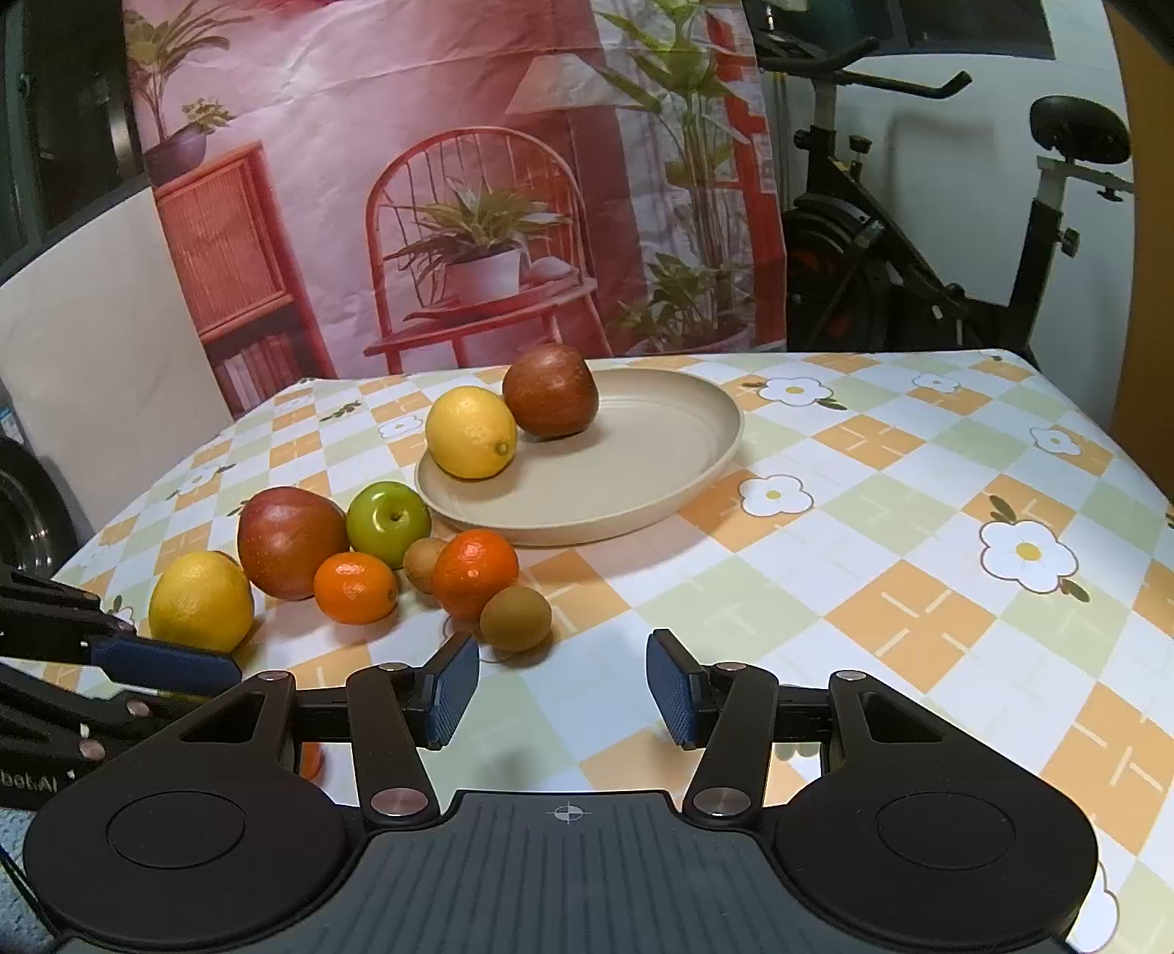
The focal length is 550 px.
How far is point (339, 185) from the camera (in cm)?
74.5
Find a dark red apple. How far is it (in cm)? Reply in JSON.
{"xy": [291, 528], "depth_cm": 24.9}
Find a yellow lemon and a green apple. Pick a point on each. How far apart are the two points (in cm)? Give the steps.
Yellow lemon: at (470, 428), depth: about 31.1 cm
Green apple: at (389, 514), depth: about 26.4 cm
Gap across the image: about 6.0 cm
Depth gap = 31.1 - 26.4 = 4.7 cm
Total distance = sqrt(gap across the image^2 + depth gap^2) = sqrt(6.0^2 + 4.7^2) = 7.6 cm
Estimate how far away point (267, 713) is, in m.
0.074
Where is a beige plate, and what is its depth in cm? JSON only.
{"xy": [666, 432], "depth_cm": 34.1}
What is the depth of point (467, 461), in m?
0.315
